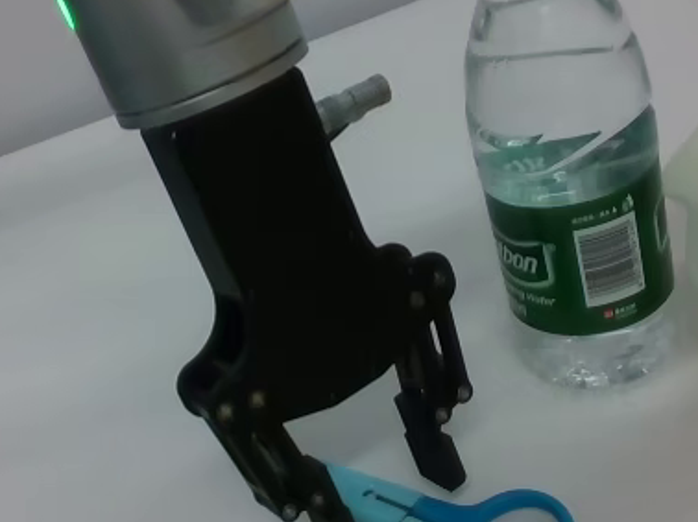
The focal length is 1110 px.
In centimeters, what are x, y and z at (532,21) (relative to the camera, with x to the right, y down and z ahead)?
(5.6, -7.3, 34.5)

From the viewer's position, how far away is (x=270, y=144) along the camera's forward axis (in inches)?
10.92

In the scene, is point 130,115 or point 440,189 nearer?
point 130,115

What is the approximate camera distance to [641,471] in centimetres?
36.5

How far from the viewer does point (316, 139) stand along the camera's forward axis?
0.283m

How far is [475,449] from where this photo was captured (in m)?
0.394

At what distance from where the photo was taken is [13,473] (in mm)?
451

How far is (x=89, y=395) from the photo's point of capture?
48.4 cm

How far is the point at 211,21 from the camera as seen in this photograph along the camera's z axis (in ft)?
0.824

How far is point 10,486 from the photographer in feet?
1.459

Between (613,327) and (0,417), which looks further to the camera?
(0,417)

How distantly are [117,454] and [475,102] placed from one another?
7.93 inches

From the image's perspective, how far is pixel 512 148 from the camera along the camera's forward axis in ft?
1.180

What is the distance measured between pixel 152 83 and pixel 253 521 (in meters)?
0.186

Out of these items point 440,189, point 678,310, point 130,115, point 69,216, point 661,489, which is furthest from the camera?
point 69,216

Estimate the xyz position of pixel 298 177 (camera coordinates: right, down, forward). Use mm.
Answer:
(-13, -21, 283)

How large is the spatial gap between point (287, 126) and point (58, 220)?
397 mm

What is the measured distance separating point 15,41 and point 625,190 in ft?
1.617

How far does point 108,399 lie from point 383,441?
0.135 metres

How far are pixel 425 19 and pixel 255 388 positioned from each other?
507 mm

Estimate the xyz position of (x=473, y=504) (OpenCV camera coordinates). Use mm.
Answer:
(41, 81, 371)

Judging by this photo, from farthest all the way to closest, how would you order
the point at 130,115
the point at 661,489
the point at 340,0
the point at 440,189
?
the point at 340,0
the point at 440,189
the point at 661,489
the point at 130,115

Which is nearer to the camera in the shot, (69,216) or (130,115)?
(130,115)
